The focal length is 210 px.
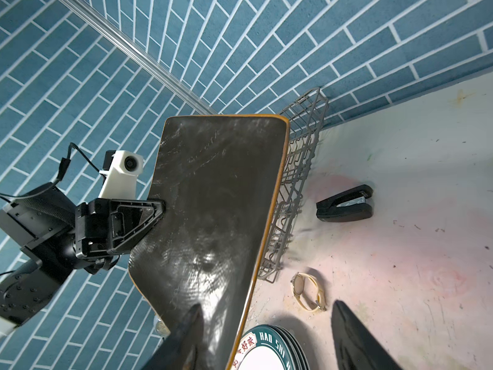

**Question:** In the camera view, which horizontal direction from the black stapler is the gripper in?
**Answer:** left

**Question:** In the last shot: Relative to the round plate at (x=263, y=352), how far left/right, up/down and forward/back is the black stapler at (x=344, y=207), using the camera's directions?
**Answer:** right by 14.3 centimeters, up by 21.9 centimeters and forward by 2.3 centimeters

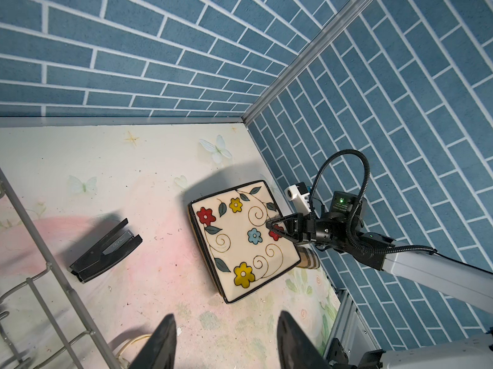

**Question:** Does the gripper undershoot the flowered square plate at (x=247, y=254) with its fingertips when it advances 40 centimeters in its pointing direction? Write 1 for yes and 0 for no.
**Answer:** 0

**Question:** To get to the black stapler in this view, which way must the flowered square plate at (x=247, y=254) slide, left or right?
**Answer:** left

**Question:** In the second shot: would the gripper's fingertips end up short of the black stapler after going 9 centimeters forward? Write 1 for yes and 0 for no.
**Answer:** 1

